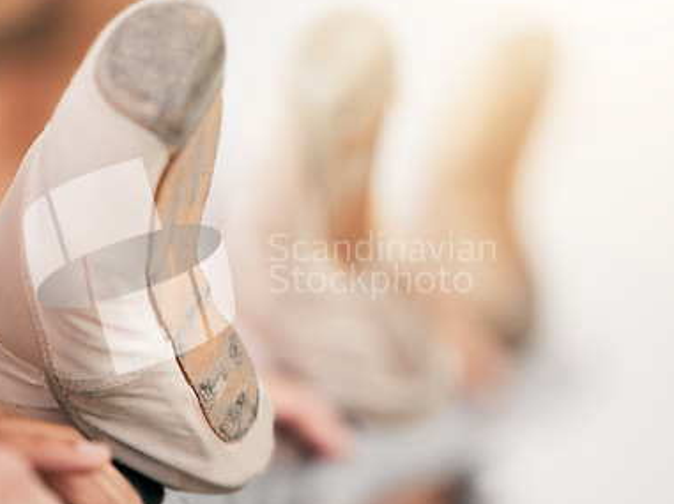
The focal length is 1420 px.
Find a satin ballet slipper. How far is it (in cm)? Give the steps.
Pixel: (119, 267)
Edges: (115, 455), (133, 6)
Size in pixels = √((133 − 115)² + (455 − 6)²) = 449 px
Actual size ≈ 20.0 cm
Distance = focal length × actual size ÷ size in pixels = 1420 × 20.0 ÷ 449 = 63.3 cm
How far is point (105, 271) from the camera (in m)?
0.62
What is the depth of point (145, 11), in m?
0.61
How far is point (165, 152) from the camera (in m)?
0.61
